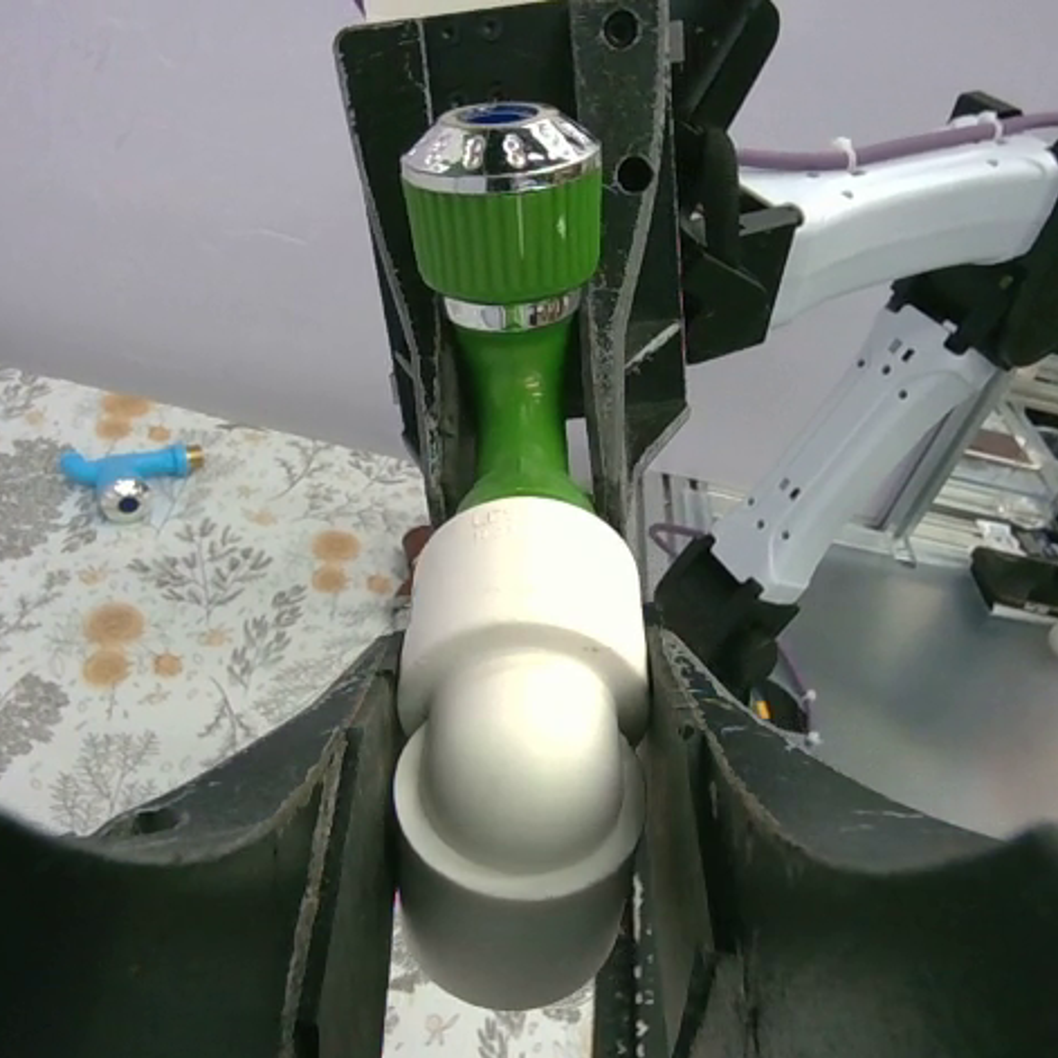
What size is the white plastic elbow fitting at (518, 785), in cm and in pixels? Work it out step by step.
Real size ≈ 7.1 cm
Opposite edges: (513, 1009), (526, 500)
Apparent size = √((526 - 513)² + (1009 - 500)²) = 509 px
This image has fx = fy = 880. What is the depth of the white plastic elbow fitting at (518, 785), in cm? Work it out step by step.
Distance from the camera = focal length · real size / apparent size = 880 · 7.1 / 509 = 12.3 cm
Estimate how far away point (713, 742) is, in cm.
9.5
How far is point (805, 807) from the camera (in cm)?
7.7
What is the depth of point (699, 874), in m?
0.082
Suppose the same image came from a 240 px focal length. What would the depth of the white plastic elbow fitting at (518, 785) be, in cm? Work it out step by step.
Distance from the camera = focal length · real size / apparent size = 240 · 7.1 / 509 = 3.3 cm
